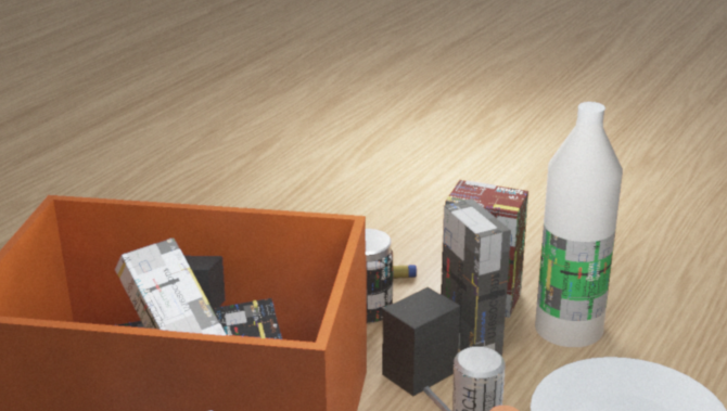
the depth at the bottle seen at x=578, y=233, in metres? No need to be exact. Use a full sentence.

The z-distance from the camera to the bottle seen at x=578, y=233 is 1.3m.

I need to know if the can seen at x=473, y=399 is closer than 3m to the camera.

Yes

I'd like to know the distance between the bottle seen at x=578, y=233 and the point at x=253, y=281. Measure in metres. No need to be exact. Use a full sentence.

The distance of the bottle seen at x=578, y=233 from the point at x=253, y=281 is about 0.4m.

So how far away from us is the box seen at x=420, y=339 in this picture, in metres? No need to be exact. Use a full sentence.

The z-distance from the camera to the box seen at x=420, y=339 is 1.2m.

